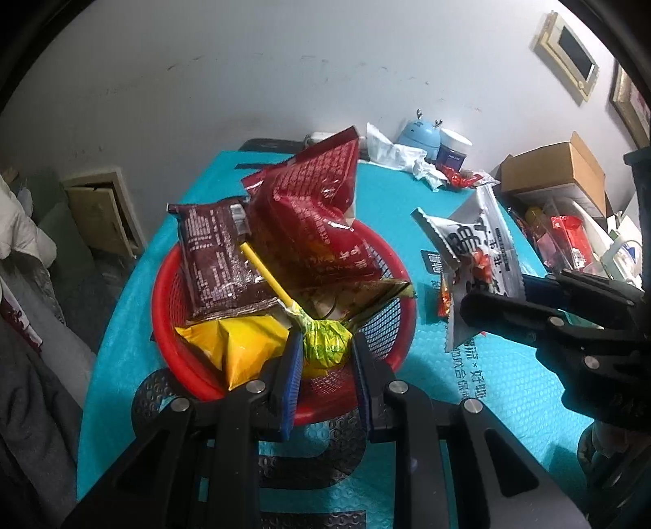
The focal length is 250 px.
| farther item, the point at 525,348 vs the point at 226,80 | the point at 226,80 |
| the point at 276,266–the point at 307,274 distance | 0.022m |
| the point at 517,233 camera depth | 0.369m |
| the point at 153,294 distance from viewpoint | 0.132m |
